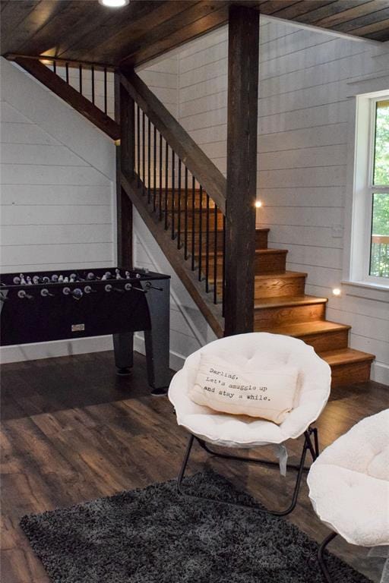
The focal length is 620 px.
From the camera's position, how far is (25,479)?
313 cm

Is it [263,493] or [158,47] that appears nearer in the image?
[263,493]

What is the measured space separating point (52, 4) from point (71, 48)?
3.65 feet

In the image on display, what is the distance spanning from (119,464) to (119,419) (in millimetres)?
690

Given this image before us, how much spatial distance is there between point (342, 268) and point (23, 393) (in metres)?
2.71

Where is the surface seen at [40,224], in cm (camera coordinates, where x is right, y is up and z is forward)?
(-138, 60, 551)

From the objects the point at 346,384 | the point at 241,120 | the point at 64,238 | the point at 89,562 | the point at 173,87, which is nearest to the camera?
the point at 89,562

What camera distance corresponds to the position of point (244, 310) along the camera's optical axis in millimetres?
4113

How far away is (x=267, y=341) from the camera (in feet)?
10.6

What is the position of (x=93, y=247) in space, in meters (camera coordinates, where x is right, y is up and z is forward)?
(-0.95, 0.42, 5.80)

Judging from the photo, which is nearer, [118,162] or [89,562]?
[89,562]

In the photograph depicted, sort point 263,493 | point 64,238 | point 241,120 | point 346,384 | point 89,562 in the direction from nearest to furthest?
1. point 89,562
2. point 263,493
3. point 241,120
4. point 346,384
5. point 64,238

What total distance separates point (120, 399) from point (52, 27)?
8.65 feet

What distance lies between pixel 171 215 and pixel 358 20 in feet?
6.77

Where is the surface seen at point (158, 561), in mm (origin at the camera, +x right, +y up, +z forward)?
(-140, -1047, 2389)

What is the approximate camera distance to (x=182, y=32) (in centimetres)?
430

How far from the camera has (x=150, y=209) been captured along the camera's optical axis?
5.20m

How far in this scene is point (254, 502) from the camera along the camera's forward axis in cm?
286

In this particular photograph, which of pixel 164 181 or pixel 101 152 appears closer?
pixel 101 152

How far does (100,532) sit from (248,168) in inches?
95.4

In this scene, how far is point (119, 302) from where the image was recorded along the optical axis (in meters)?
4.26

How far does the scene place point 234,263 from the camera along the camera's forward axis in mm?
4059

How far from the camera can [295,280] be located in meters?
5.38
